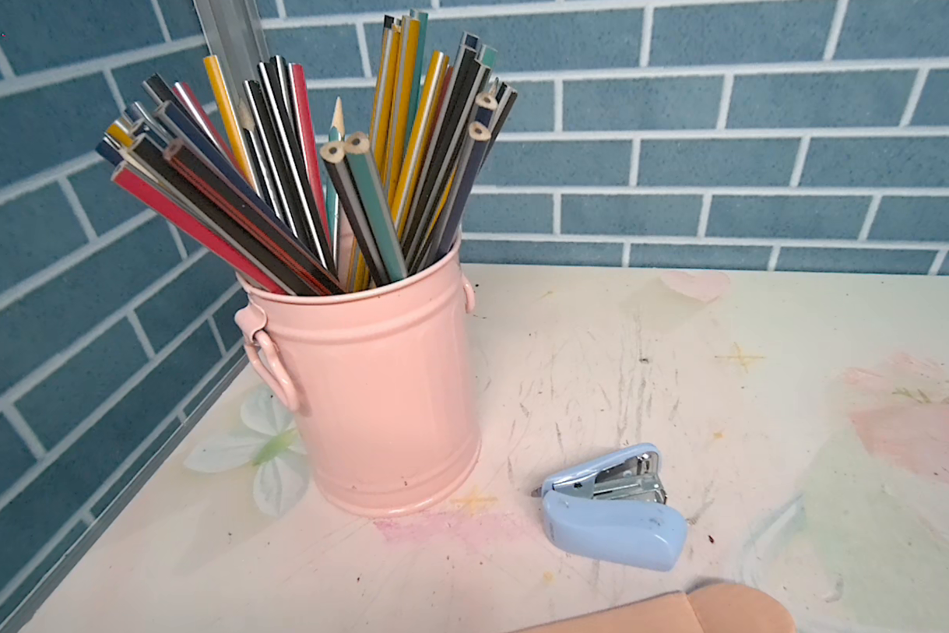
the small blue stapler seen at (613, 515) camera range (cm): 22.3
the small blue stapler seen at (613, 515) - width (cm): 5.3
